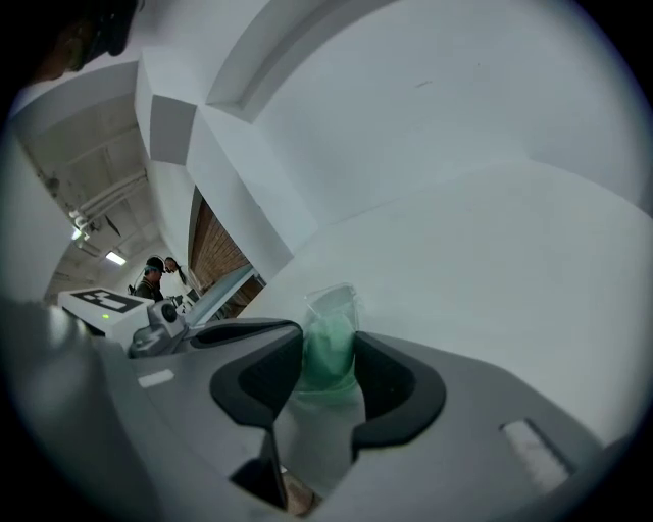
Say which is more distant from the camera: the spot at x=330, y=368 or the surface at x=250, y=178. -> the surface at x=250, y=178
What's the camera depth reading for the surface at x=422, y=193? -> 390 mm
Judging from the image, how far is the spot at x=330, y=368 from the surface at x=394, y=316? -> 87 mm
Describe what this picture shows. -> A wide-angle view from a gripper shows its jaws around a pale green item in clear wrapping, with white surfaces around it and people in the background to the left.
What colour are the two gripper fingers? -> Black
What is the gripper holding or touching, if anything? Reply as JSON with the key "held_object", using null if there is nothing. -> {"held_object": "pale green item in clear wrapping"}
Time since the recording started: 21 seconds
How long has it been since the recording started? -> 21 seconds
